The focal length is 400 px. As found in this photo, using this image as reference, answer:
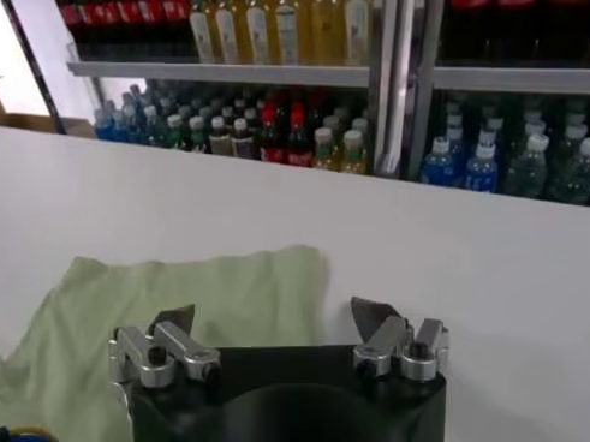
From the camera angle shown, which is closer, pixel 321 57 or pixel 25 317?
pixel 25 317

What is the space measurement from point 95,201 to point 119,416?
0.707ft

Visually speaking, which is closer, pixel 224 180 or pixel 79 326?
pixel 79 326

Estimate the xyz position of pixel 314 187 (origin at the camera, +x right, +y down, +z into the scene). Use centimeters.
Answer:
(1.5, -2.7, 33.0)

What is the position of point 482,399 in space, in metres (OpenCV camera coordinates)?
(0.083, 0.080, 0.183)

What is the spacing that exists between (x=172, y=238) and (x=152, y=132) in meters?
0.958

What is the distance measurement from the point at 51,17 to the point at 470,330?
2369 mm

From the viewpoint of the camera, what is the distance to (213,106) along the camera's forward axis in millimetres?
1127

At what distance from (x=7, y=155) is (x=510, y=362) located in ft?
1.703

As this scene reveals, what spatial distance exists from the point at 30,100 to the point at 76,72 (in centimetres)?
153.1

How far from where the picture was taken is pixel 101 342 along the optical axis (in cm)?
21.7

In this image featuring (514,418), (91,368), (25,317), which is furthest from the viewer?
(25,317)

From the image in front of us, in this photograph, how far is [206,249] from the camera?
10.99 inches

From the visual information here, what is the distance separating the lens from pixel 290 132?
38.04 inches

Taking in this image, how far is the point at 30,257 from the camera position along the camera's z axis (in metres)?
0.286

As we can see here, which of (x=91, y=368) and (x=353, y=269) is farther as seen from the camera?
(x=353, y=269)

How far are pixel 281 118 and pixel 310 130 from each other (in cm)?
7.5

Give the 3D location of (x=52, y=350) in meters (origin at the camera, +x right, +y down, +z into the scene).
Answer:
(-0.139, 0.074, 0.216)

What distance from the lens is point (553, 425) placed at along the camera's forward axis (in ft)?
0.567

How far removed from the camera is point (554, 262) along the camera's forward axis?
246mm

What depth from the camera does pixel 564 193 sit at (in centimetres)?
77.7

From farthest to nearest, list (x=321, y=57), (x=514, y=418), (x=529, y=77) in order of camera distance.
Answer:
(x=321, y=57) > (x=529, y=77) > (x=514, y=418)

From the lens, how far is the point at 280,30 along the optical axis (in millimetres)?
824
